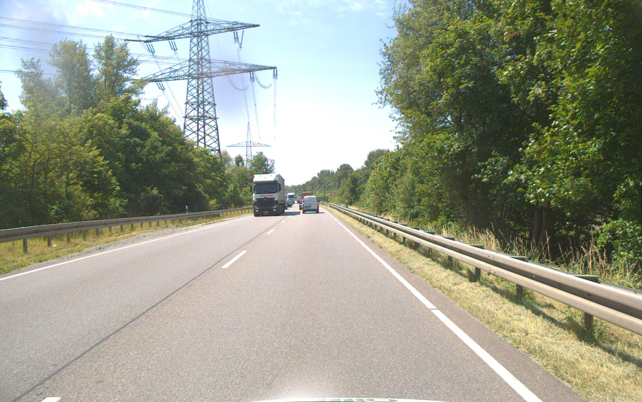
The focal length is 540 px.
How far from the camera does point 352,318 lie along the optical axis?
6984 mm

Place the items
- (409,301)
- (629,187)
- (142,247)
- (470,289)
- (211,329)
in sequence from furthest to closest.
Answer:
1. (142,247)
2. (629,187)
3. (470,289)
4. (409,301)
5. (211,329)

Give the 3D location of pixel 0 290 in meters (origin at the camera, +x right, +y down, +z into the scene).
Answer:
(-5.38, 1.47, 8.92)

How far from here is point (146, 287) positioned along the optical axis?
9.33 meters

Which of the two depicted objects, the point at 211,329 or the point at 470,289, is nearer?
the point at 211,329

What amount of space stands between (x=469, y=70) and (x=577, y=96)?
7.37 meters

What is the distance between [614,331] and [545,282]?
846mm

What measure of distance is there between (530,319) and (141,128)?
47.9 meters

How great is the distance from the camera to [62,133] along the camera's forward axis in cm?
2693

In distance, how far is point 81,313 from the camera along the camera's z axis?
7233 millimetres

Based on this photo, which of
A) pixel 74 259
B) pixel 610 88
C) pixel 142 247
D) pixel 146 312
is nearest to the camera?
pixel 146 312

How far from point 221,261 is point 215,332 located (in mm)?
7108

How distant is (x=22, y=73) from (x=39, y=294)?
156 ft

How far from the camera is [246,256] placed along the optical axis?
1443 centimetres

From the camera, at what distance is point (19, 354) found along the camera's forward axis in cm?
539

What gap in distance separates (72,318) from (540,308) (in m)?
6.07

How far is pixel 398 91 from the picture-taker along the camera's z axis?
1022 inches

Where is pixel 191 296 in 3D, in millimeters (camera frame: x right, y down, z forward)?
(-2128, 1481, 8520)

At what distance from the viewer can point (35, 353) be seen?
537 cm

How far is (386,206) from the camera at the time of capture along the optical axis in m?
40.0

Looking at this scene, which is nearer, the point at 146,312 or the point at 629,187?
the point at 146,312

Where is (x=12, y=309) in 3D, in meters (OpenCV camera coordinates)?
(-4.31, 1.46, 7.43)

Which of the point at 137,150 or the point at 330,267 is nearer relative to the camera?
the point at 330,267
